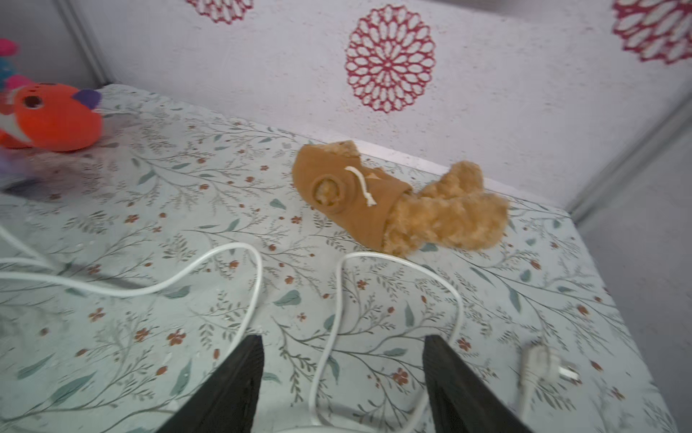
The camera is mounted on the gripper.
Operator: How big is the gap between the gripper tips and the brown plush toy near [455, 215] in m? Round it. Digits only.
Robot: 0.23
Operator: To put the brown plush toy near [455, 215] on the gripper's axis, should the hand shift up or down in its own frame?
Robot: down
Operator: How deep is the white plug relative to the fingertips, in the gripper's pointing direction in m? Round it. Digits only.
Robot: 0.11
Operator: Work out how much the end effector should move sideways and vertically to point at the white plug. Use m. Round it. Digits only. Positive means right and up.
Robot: [0.22, -0.17]
